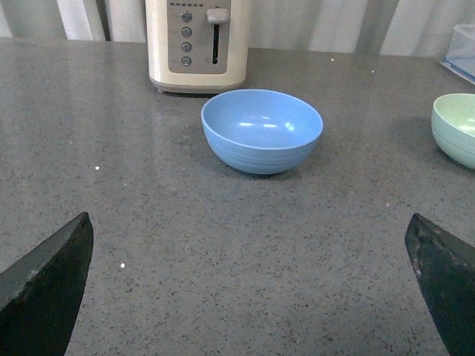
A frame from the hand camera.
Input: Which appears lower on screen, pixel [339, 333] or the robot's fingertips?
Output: In the photo, pixel [339, 333] appears lower than the robot's fingertips.
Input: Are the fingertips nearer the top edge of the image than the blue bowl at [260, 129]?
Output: No.
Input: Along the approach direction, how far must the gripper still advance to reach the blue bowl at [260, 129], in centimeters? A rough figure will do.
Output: The blue bowl at [260, 129] is 36 cm ahead.
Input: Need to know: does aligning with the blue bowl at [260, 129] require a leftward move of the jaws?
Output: no
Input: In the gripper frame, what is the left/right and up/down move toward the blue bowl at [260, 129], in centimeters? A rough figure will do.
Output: It's 6 cm to the right and 15 cm down in the gripper's frame.
